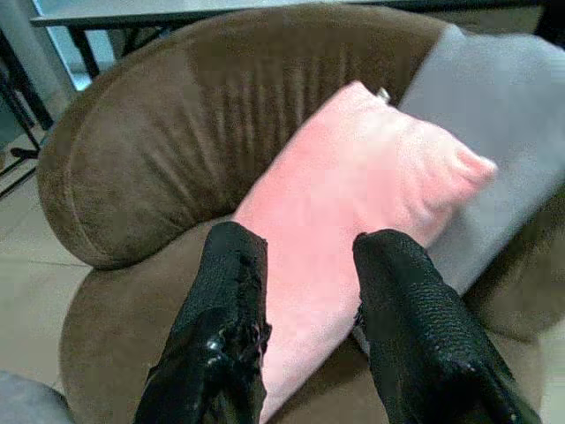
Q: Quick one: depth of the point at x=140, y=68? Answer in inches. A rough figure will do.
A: 25 in or so.
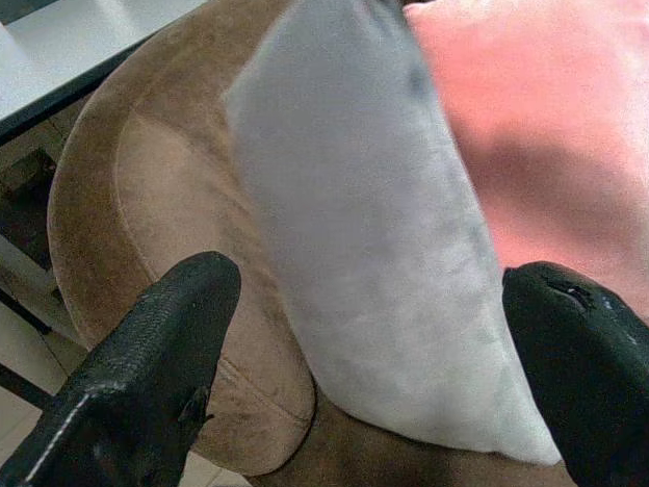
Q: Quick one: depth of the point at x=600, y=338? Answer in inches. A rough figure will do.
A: 3 in or so.
